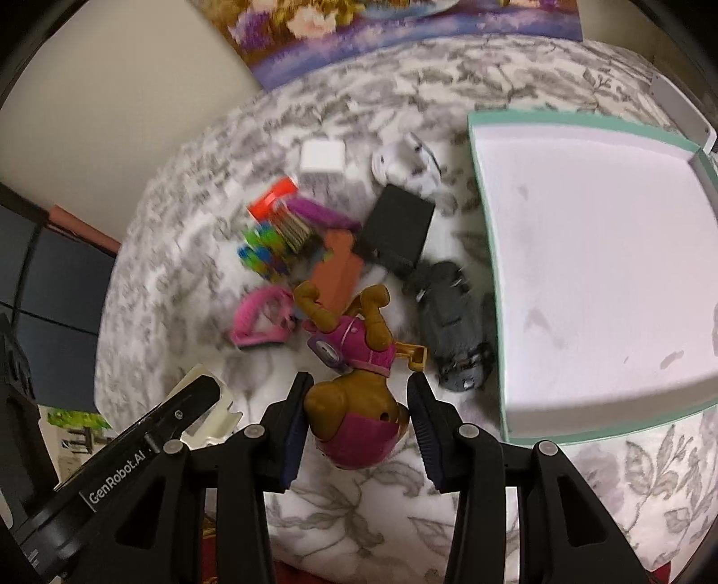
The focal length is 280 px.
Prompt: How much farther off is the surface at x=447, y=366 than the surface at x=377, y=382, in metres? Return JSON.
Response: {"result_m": 0.035}

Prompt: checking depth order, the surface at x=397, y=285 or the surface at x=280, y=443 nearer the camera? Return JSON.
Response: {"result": "surface at x=280, y=443"}

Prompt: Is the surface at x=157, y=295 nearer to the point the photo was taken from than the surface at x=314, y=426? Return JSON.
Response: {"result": false}

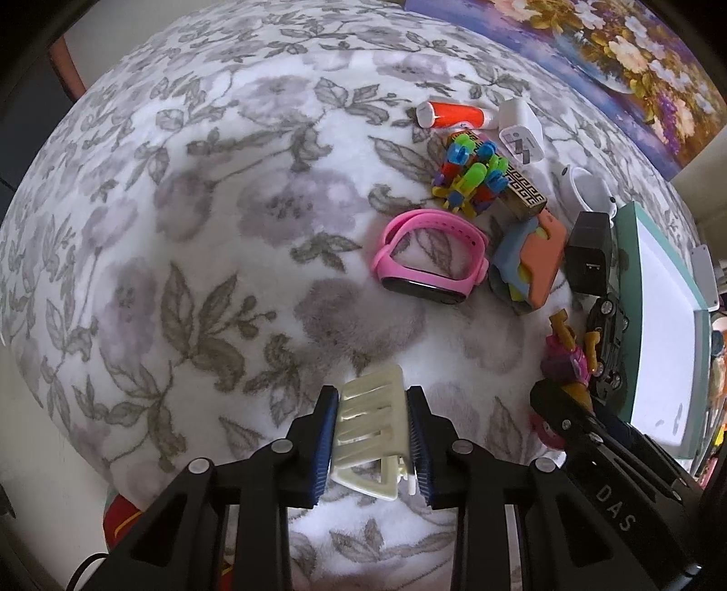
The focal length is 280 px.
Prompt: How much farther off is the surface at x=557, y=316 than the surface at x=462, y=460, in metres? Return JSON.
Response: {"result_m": 0.069}

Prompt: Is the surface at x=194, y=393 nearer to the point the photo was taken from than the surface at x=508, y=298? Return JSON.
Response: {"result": true}

